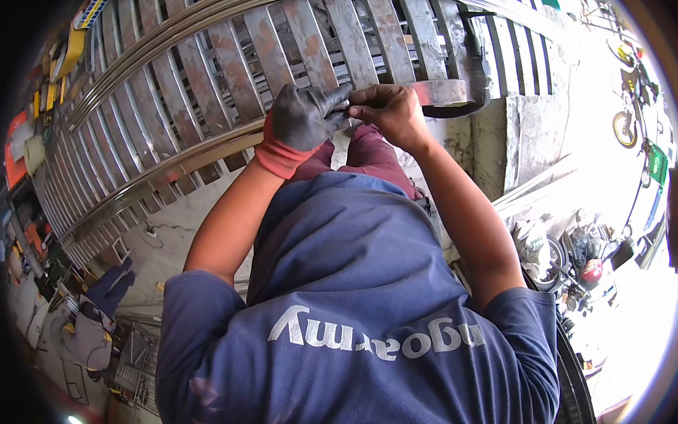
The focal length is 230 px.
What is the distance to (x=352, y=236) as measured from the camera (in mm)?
293

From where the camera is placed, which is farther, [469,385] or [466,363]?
[466,363]

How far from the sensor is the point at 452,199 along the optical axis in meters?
0.32

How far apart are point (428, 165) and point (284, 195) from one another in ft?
1.00

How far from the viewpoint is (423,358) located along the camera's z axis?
0.584 feet

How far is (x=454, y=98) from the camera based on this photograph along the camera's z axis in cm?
36.9

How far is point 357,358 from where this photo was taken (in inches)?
7.07

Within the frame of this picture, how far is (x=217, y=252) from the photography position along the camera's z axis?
0.31m

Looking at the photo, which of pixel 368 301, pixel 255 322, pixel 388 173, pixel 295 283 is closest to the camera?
pixel 255 322

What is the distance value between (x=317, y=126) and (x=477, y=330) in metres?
0.33

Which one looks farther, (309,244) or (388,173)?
(388,173)

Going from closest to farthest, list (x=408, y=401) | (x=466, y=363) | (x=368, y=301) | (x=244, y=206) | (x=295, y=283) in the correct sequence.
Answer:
(x=408, y=401), (x=466, y=363), (x=368, y=301), (x=295, y=283), (x=244, y=206)

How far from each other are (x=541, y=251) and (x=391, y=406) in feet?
6.32

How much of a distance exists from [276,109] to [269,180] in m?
0.11

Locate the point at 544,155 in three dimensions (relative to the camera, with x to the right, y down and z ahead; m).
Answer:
(1.627, -0.465, 1.163)

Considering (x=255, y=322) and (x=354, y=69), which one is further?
(x=354, y=69)

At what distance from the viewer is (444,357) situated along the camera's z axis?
17.0 cm

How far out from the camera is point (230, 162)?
1.406 ft

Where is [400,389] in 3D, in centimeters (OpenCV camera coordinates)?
(5.5, 15.8, 14.8)

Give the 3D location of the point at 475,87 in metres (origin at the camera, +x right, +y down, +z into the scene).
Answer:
(0.309, -0.286, 0.382)

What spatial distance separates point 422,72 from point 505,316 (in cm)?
45.9

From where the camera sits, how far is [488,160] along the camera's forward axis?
3.968ft

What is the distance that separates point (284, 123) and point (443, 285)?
311 mm
